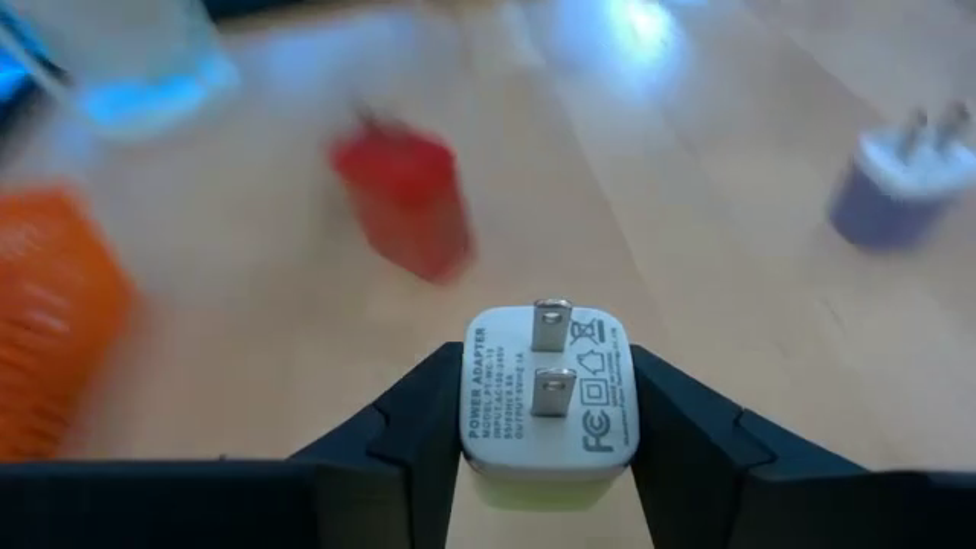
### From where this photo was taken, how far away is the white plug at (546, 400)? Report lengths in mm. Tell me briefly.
About 86 millimeters.

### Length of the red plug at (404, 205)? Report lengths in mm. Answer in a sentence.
I'd say 72 millimeters.

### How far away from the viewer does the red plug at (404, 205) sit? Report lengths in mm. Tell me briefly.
Approximately 173 millimeters.

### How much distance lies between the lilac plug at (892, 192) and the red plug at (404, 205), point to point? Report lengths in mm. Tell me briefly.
Straight line: 168 millimeters.

